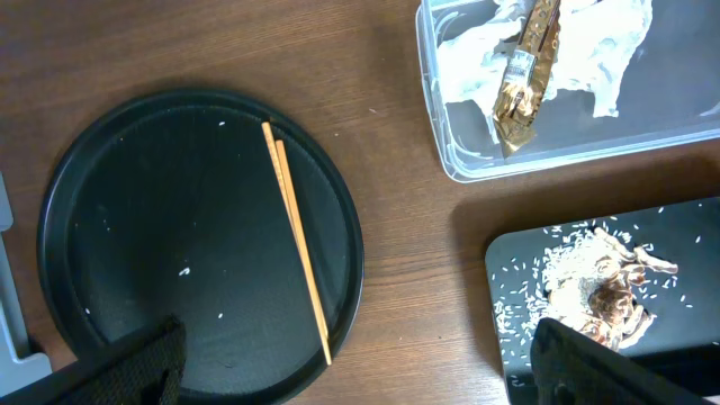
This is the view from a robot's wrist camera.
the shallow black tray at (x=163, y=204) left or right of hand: Left.
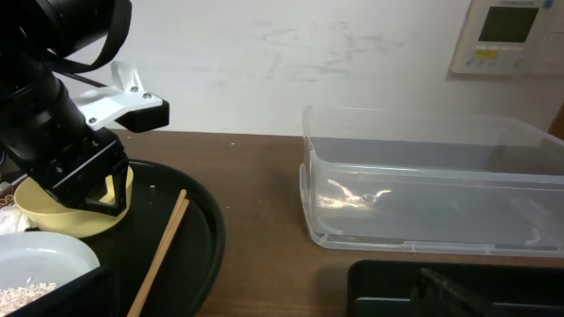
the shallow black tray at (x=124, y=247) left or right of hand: Left.
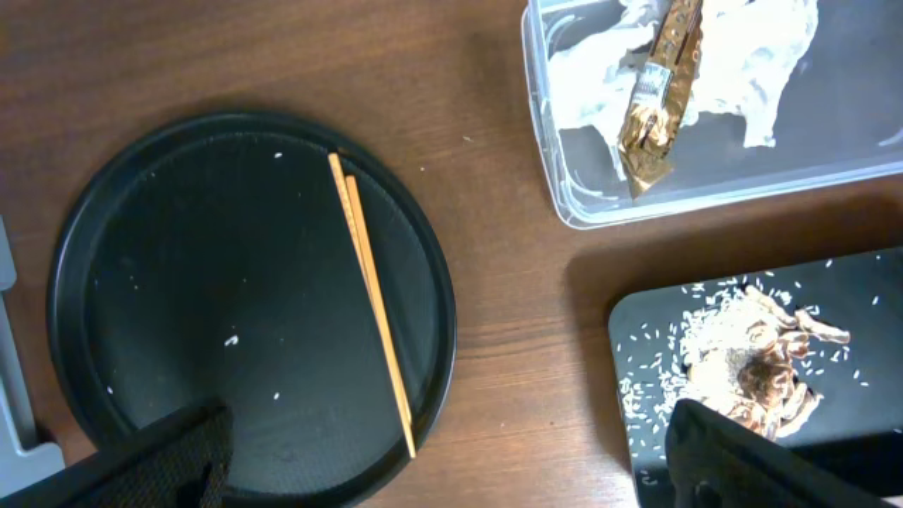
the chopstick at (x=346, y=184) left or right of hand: Left.
